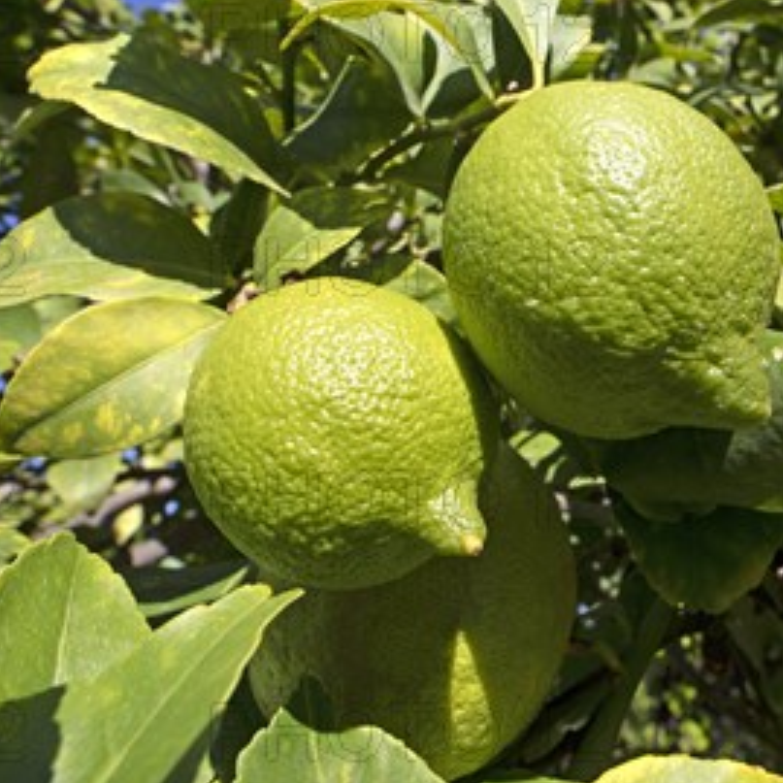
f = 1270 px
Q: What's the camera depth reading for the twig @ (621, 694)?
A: 357 mm.
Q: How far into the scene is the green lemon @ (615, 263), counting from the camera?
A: 260 mm.
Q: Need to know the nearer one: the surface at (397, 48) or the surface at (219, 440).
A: The surface at (219, 440).
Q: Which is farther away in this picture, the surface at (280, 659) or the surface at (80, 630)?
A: The surface at (280, 659).
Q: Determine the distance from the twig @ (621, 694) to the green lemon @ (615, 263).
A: 152 mm.
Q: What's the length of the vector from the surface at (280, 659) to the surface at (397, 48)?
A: 155 mm.
